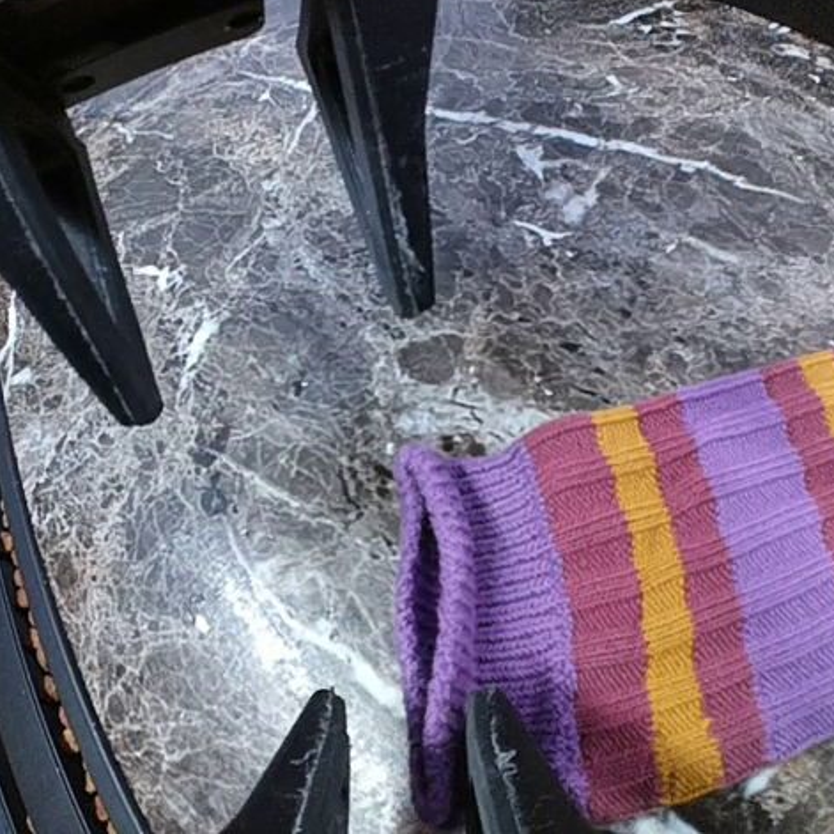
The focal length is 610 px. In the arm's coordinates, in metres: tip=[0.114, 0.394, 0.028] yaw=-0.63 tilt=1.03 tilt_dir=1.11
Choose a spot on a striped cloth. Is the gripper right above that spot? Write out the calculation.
Striped cloth: pixel (714, 576)
Spot straight below the gripper: (409, 718)
Error right in the picture ≈ 0.057 m
Error up in the picture ≈ 0.022 m
Picture right, in the arm's axes = (cos(yaw), sin(yaw)) = (cos(-0.63), sin(-0.63)) = (0.808, -0.589)
Picture up, in the arm's axes = (-sin(yaw), cos(yaw)) = (0.589, 0.808)
Move = error right * picture right + error up * picture up = 0.057 * (0.808, -0.589) + 0.022 * (0.589, 0.808) = (0.059, -0.016) m
Target = tip + move = (0.114, 0.394) + (0.059, -0.016) = (0.173, 0.378) m
Length of the move = sqrt(0.059^2 + (-0.016)^2) = 0.061 m
Lined up (within 0.02 m)? 0.061 >= 0.02, so no
